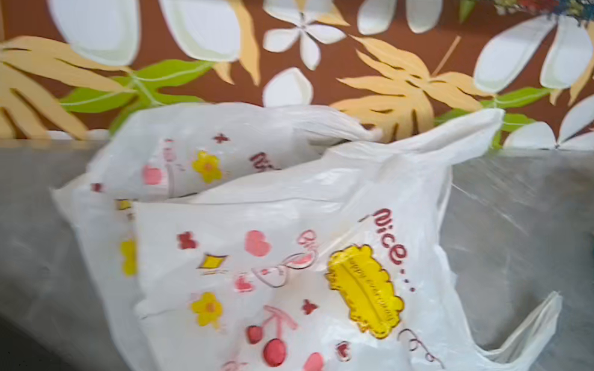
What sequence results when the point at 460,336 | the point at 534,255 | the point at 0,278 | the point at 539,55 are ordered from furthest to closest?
the point at 539,55, the point at 534,255, the point at 0,278, the point at 460,336

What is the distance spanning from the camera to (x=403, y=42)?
51.6 centimetres

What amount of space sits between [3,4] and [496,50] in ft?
1.852

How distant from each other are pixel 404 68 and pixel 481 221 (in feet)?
0.744

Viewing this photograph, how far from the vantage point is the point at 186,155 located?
485 mm

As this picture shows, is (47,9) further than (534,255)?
No

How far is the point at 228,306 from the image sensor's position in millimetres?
405

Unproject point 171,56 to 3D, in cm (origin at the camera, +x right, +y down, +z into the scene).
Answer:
(-14.0, -13.9, 51.0)

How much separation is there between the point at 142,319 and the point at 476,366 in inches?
12.92

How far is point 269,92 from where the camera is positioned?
558mm

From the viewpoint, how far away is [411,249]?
0.449 metres

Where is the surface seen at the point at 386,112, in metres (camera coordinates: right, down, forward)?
(0.137, -0.101, 0.595)

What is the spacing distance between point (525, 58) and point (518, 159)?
161 mm

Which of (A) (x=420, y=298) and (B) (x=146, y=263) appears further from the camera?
(A) (x=420, y=298)

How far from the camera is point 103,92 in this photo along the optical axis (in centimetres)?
53.7

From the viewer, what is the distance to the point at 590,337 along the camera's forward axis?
44.2cm

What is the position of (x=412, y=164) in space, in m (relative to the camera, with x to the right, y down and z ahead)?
(0.129, -0.021, 0.433)

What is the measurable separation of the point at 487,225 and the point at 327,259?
0.839 ft

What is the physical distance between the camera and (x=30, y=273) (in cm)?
43.9

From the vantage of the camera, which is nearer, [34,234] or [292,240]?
[292,240]

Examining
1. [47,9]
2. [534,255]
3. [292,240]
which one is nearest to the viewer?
[292,240]

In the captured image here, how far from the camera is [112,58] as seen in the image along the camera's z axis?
506 millimetres

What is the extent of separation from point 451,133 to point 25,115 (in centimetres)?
52.0
